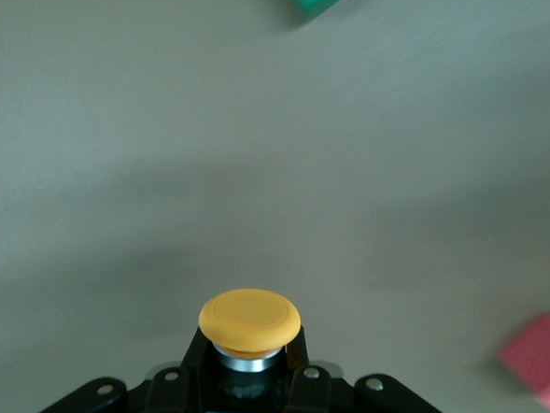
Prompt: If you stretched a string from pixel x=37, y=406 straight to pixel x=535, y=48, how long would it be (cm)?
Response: ~58 centimeters

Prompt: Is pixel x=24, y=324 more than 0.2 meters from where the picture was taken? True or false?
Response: true

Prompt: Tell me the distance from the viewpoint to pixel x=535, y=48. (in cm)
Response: ~28 centimeters

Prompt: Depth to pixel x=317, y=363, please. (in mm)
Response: ~355 millimeters

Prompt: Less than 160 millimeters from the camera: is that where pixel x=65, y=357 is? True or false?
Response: false

